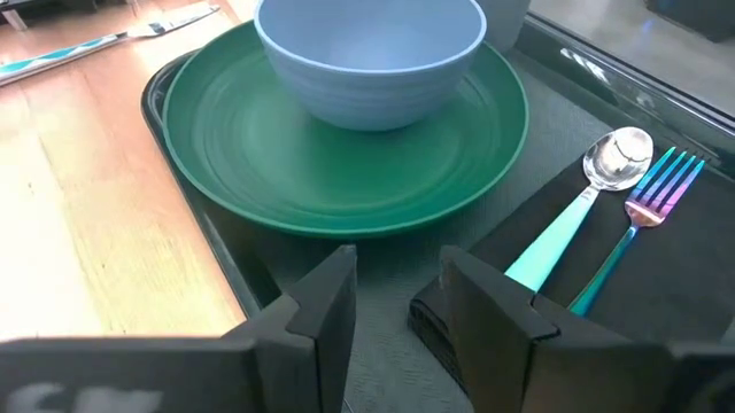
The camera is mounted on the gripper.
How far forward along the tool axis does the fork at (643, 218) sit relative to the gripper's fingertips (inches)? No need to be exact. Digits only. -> 5
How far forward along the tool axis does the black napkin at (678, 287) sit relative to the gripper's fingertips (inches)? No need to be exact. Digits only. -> 3
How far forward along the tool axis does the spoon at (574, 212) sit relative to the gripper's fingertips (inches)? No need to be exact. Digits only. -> 5
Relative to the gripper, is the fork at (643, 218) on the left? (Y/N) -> N
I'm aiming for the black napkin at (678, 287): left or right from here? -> right
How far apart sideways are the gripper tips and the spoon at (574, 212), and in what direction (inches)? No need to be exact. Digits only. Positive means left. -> -5
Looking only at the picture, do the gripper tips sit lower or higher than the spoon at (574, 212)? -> lower
